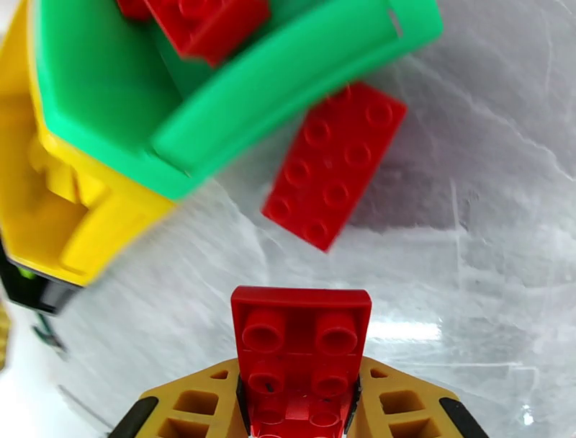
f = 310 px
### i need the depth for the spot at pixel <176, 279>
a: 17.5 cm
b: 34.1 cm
a

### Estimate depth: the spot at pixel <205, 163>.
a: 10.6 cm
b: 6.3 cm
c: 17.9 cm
a

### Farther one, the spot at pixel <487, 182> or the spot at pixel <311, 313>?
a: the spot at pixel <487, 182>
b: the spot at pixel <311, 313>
a

